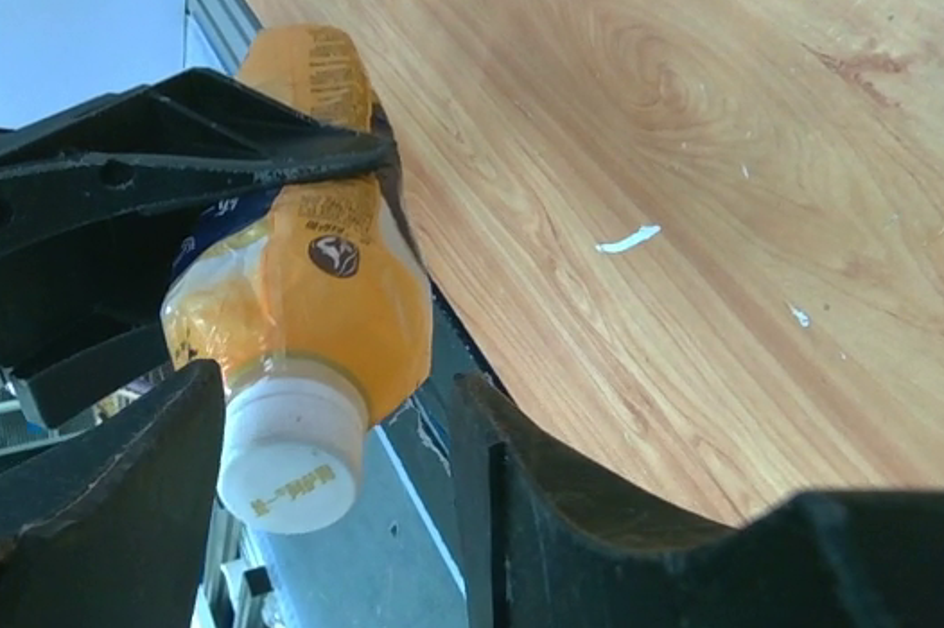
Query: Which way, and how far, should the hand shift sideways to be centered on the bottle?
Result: 0.8 cm to the left
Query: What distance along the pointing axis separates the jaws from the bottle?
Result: 2.9 cm
